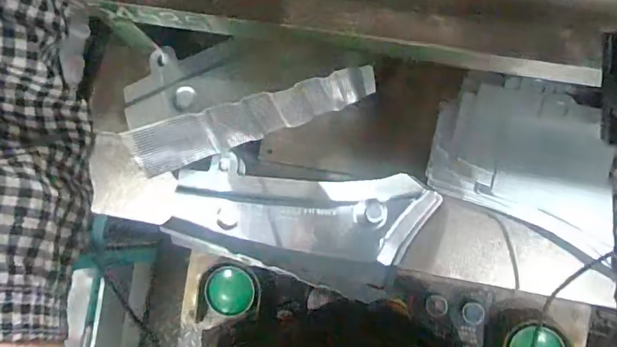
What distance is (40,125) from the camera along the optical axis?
26.6 cm

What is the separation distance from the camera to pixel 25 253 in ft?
0.731

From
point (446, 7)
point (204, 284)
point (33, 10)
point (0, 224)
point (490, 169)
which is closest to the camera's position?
point (0, 224)

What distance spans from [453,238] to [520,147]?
0.483ft

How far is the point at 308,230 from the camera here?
0.585 m

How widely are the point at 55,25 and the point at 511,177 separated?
0.456m

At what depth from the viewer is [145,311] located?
1494 mm

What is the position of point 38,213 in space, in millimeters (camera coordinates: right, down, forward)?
(-127, 19, 225)

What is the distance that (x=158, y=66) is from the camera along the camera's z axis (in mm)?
586

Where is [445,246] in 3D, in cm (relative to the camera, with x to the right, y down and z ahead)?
(17.4, 9.3, 61.1)

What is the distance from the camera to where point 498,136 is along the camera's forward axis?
537mm

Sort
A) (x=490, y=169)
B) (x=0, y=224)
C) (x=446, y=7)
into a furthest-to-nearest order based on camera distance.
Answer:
(x=490, y=169)
(x=446, y=7)
(x=0, y=224)

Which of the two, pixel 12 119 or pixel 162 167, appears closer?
pixel 12 119

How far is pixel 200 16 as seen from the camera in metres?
0.479

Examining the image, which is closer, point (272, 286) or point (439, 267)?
point (439, 267)

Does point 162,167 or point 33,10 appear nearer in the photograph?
point 33,10

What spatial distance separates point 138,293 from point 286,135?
41.48 inches

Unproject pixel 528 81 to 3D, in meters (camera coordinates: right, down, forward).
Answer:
(0.250, -0.104, 0.544)

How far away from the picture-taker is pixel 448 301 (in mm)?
661

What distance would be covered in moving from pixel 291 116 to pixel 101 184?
28.2cm

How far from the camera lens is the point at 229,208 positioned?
59.6 cm

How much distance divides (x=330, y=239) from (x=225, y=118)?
0.191 metres

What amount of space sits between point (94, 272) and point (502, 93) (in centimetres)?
95.8
